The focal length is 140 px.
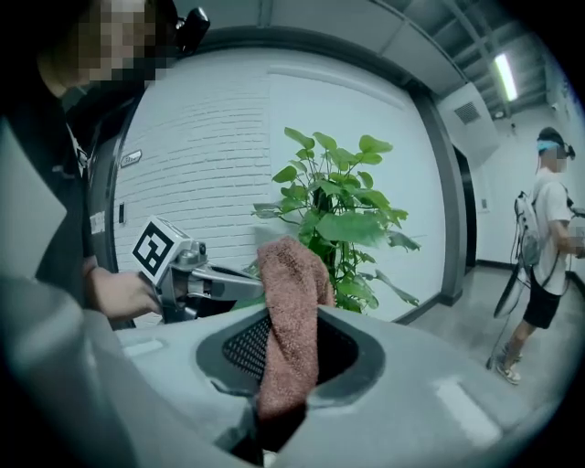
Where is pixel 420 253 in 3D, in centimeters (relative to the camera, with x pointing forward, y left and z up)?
(119.0, -136.9, -20.3)

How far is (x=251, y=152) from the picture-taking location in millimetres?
828

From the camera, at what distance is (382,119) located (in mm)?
1046

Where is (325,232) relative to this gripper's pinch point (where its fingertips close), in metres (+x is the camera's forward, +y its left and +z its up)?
(0.174, -0.072, 0.058)

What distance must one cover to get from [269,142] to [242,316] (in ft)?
3.446

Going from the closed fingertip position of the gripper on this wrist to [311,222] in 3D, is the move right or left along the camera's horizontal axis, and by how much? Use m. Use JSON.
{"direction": "right", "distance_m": 0.057}

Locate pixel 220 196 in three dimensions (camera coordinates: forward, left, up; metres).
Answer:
(0.803, 0.470, 0.250)

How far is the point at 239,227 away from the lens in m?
0.832

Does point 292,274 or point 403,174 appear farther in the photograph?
point 403,174

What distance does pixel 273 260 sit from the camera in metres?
0.098

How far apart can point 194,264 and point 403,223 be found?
1513 mm

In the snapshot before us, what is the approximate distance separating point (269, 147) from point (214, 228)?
2.153 feet

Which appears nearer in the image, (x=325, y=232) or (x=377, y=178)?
(x=325, y=232)

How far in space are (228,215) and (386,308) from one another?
161.3 cm

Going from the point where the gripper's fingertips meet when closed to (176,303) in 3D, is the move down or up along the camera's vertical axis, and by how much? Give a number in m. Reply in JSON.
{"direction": "down", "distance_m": 0.033}

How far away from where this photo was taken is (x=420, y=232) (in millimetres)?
1165

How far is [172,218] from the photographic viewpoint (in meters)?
0.739

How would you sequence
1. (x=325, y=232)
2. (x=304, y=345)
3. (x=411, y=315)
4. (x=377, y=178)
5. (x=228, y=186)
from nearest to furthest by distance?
1. (x=304, y=345)
2. (x=325, y=232)
3. (x=228, y=186)
4. (x=377, y=178)
5. (x=411, y=315)

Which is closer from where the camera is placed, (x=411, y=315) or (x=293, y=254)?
(x=293, y=254)

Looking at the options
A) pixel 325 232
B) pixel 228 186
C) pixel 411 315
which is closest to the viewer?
pixel 325 232

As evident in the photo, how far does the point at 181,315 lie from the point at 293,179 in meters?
0.633

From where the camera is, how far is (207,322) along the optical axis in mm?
61

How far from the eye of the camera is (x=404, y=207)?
1099 mm

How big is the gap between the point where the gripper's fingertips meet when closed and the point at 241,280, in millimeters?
93

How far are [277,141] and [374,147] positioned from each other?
2.295ft

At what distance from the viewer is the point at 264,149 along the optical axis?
843 mm

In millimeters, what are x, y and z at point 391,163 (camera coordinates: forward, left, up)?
(1064, -924, 685)
